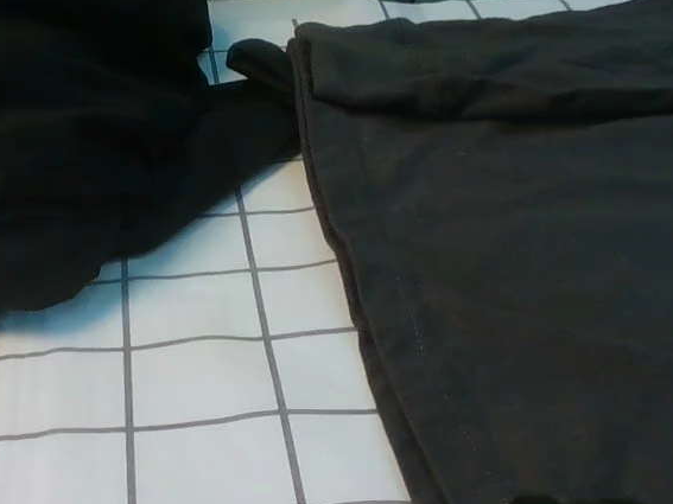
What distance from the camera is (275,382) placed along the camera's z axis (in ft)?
1.126

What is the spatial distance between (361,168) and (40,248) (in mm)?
151

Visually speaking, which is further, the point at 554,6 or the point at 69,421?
the point at 554,6

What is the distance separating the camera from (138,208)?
1.270ft

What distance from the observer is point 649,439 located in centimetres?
32.2

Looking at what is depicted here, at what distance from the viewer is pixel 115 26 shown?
1.415 ft

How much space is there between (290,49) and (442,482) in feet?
0.805

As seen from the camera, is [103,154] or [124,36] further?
[124,36]

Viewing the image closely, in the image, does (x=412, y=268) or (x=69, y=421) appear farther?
(x=412, y=268)

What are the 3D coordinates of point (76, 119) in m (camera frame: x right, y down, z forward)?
(-0.088, -0.045, 0.358)

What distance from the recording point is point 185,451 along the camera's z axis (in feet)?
1.032

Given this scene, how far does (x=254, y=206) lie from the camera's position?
1.408 feet

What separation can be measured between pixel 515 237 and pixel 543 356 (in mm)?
64

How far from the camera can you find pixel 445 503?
0.997 feet

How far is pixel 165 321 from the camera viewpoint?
366 mm

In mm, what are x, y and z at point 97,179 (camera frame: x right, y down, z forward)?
(-81, -25, 362)

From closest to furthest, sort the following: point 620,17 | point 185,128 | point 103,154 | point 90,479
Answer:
point 90,479 → point 103,154 → point 185,128 → point 620,17

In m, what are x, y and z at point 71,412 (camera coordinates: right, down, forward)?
(-0.082, 0.050, 0.326)

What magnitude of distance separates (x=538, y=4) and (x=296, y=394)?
0.333m

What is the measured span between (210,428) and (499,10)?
13.47 inches

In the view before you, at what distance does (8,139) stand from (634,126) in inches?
9.85

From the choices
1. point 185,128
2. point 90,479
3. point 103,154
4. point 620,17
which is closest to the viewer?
point 90,479

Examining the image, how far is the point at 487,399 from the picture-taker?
34.0 cm
